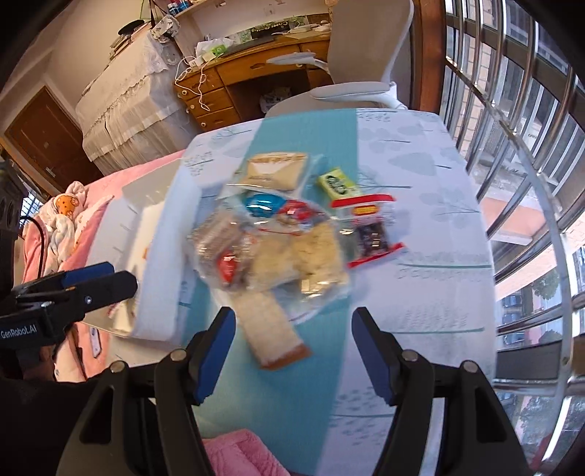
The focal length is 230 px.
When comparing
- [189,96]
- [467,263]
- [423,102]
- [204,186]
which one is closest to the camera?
[467,263]

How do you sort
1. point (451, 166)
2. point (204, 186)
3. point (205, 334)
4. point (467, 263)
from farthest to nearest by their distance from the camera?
point (204, 186), point (451, 166), point (467, 263), point (205, 334)

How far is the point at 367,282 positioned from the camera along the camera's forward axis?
0.862 feet

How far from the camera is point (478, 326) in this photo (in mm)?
196

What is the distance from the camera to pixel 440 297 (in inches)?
8.97

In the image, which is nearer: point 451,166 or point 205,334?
point 205,334

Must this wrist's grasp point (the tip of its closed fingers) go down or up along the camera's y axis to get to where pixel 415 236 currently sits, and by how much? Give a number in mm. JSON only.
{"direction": "up", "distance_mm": 57}

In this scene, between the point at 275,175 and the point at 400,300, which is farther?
the point at 275,175

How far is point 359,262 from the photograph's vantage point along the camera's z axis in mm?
261

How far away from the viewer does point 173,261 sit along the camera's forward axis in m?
0.312

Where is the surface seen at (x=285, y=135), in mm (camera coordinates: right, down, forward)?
(-18, -250, 434)

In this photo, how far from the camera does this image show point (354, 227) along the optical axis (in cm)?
26.5

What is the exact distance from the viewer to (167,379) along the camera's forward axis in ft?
0.204

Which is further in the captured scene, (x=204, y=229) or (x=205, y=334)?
(x=204, y=229)

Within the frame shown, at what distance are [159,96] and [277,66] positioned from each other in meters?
0.817

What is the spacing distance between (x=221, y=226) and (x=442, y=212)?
0.321 m

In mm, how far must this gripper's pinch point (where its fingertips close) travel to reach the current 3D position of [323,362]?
143

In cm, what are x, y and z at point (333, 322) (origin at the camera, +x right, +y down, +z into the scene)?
(4.7, 8.3, 25.3)

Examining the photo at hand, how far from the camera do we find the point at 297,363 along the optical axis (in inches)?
9.48

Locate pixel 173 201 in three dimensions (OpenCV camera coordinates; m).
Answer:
(-0.192, -0.081, 0.318)

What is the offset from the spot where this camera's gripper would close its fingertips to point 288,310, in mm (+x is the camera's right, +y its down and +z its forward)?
(-7, 36, 143)

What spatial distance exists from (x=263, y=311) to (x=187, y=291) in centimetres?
14.4

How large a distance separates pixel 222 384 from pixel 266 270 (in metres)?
0.166

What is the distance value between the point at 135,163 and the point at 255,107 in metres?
1.167

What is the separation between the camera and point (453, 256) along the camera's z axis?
0.243 m

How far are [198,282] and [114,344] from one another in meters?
0.259

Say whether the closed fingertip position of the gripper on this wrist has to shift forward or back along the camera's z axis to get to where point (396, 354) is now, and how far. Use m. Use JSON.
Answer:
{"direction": "back", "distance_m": 0.053}
